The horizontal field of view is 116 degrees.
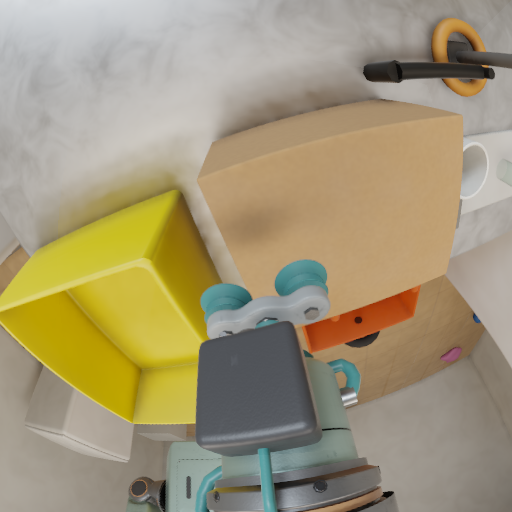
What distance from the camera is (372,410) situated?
10.094 ft

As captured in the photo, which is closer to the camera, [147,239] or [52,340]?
[147,239]

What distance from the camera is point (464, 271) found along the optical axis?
966 mm

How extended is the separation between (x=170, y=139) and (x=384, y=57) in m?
0.282

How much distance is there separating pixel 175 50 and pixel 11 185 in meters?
0.319

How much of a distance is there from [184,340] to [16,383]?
2894 mm

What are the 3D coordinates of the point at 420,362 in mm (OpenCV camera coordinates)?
(2159, 1398, 2627)

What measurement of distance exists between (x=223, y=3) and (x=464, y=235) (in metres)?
0.552

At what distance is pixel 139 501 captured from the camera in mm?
425

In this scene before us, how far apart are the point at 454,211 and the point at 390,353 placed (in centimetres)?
266.1

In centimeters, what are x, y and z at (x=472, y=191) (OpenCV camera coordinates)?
(28.0, -8.3, 23.5)

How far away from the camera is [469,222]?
0.369 meters

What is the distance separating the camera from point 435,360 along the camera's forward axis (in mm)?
2718

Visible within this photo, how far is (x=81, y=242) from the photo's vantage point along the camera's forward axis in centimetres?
25.7

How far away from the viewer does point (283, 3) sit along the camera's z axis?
17.6cm

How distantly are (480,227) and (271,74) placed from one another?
19.54 inches

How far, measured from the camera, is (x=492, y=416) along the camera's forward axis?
6.701ft

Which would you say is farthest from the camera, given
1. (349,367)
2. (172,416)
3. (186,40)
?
(172,416)

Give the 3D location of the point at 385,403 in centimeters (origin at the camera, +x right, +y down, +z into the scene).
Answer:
(199.3, 227.0, 307.9)

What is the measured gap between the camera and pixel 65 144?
0.240m

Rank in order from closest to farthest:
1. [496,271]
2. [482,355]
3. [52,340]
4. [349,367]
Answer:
[349,367] → [52,340] → [496,271] → [482,355]

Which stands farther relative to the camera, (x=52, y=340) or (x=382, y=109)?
(x=52, y=340)

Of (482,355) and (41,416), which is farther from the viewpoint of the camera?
(482,355)
